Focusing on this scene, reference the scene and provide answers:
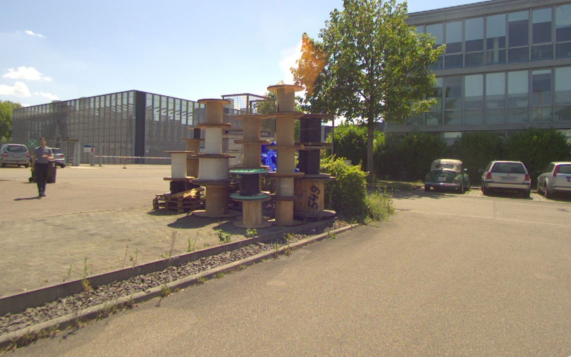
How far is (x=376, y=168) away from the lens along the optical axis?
85.3 feet

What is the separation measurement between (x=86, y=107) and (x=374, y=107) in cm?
4751

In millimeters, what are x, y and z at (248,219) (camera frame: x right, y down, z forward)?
(-761, 790, 8233)

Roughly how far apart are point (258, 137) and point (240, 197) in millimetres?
2561

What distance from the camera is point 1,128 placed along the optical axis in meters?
73.1

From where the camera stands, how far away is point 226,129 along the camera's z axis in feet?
33.6

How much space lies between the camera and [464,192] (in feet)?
59.8

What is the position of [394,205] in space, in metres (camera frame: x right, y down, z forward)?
(3.34, 0.79, 13.08)

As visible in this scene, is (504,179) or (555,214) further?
(504,179)

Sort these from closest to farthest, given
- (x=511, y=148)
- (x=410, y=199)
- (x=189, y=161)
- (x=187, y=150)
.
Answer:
(x=187, y=150), (x=189, y=161), (x=410, y=199), (x=511, y=148)

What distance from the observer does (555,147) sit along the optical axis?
22.1 metres

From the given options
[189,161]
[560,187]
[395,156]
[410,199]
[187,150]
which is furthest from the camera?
[395,156]

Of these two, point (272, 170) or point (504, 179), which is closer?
point (272, 170)

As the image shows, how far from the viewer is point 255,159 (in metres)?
8.93

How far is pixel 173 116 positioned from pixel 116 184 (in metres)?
40.1

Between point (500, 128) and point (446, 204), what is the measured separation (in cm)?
1612

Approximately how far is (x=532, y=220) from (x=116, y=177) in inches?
708

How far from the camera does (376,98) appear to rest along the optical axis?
71.8 feet

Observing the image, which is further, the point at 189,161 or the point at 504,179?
the point at 504,179

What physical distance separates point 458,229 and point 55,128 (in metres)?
63.7

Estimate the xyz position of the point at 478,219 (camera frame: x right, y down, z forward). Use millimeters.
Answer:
(4645, 951, 10434)

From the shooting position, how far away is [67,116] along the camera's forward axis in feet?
188

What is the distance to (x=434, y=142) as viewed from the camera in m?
24.5
